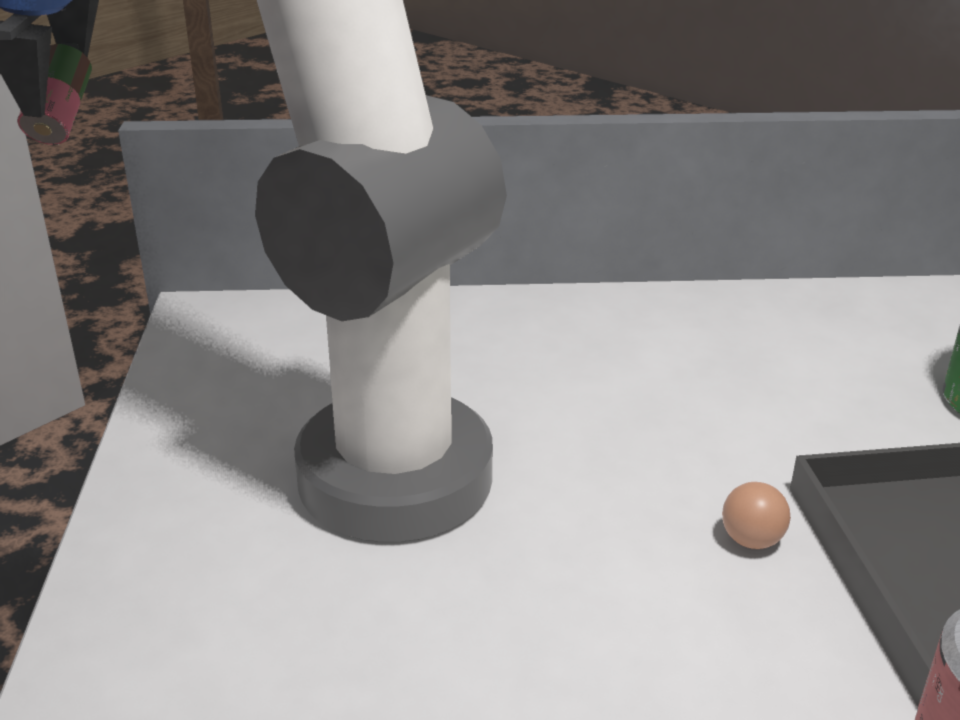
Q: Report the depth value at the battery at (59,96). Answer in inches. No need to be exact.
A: 29 in
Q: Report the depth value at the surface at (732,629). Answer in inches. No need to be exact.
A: 24 in
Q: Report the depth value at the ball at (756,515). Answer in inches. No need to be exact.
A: 25 in
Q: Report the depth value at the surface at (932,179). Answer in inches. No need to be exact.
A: 36 in
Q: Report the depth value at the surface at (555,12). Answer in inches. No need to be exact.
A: 151 in
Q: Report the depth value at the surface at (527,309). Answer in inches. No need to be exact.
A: 36 in
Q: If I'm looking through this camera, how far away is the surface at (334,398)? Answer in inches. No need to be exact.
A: 26 in
